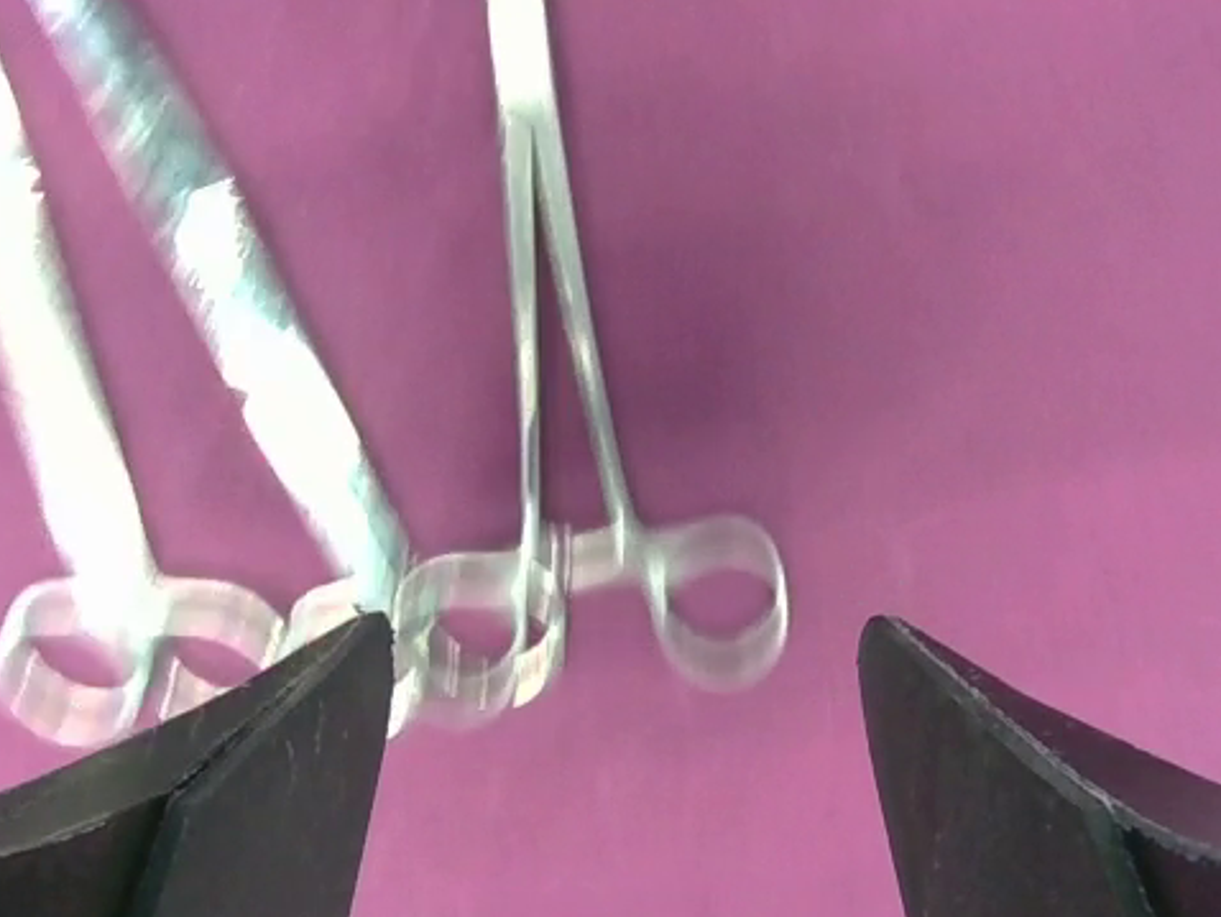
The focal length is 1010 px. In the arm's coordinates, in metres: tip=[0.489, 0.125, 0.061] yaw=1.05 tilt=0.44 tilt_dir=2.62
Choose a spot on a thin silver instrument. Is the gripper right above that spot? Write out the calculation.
Thin silver instrument: at (524, 581)
Where the gripper would land: (625, 535)
Error right in the picture ≈ -0.019 m
Error up in the picture ≈ -0.010 m
Picture right, in the arm's axes = (cos(yaw), sin(yaw)) = (cos(1.05), sin(1.05)) = (0.498, 0.867)
Picture up, in the arm's axes = (-sin(yaw), cos(yaw)) = (-0.867, 0.498)
Move = error right · picture right + error up · picture up = -0.019 · (0.498, 0.867) + (-0.010) · (-0.867, 0.498) = (-0.001, -0.021) m
Goal = tip + move = (0.489, 0.125) + (-0.001, -0.021) = (0.488, 0.104) m
Length of the move = √((-0.001)² + (-0.021)²) = 0.021 m
Lined up (within 0.02 m)? 0.021 ≥ 0.02, so no
